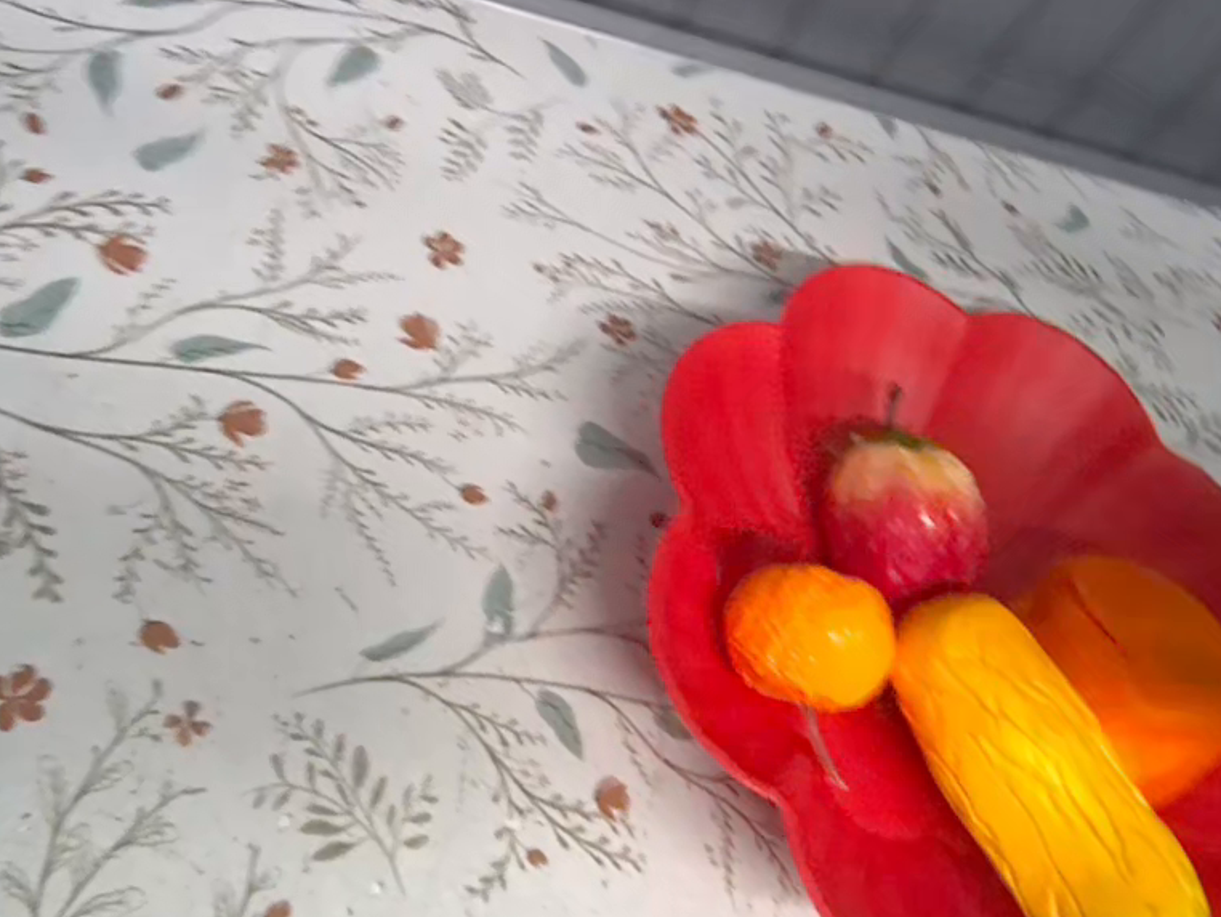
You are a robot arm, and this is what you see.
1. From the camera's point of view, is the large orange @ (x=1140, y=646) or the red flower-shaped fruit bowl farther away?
the red flower-shaped fruit bowl
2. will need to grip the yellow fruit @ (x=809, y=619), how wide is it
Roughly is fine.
5 centimeters
